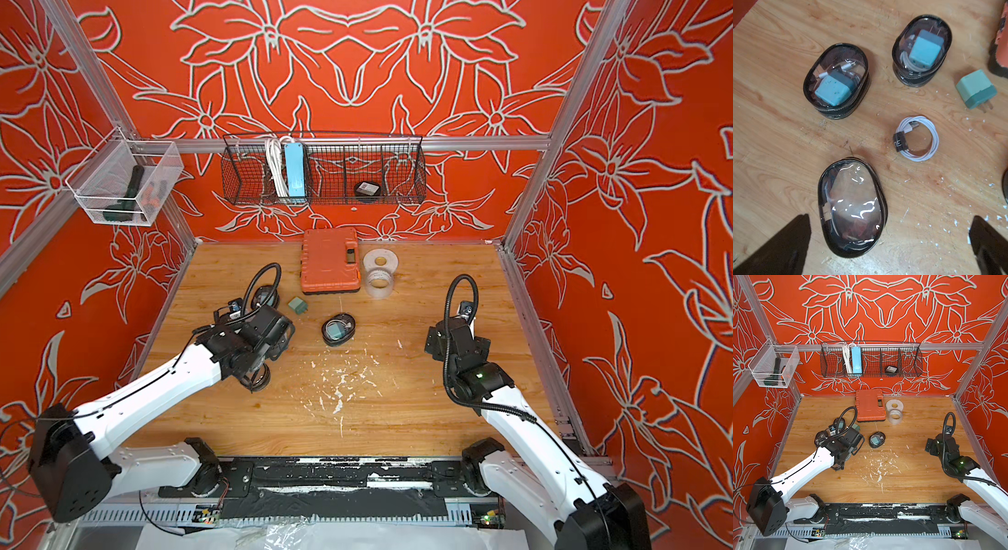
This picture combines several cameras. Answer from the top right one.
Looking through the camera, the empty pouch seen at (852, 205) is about 22.9 centimetres away.
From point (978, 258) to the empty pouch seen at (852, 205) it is 17.2 centimetres.
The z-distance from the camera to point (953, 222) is 21.1 centimetres.
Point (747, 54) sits 29.5 centimetres from the camera.
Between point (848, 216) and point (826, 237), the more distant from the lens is point (848, 216).
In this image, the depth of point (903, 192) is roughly 22.6 centimetres.
